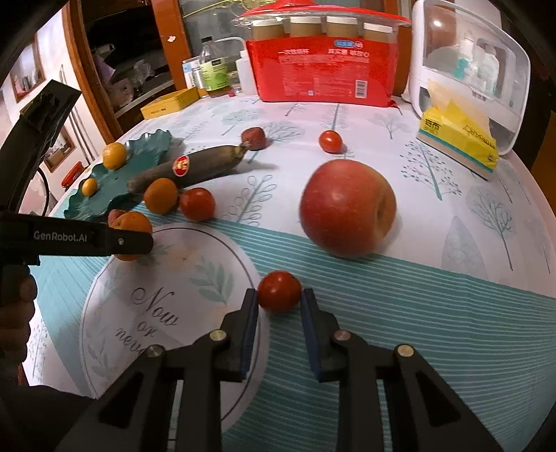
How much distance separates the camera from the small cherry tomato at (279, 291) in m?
0.120 meters
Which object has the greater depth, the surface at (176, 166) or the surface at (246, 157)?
the surface at (246, 157)
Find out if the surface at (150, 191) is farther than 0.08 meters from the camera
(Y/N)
Y
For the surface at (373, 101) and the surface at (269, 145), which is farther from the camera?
the surface at (373, 101)
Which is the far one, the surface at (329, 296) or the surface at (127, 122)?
the surface at (127, 122)
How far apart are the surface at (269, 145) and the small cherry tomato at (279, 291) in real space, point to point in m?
0.212 meters
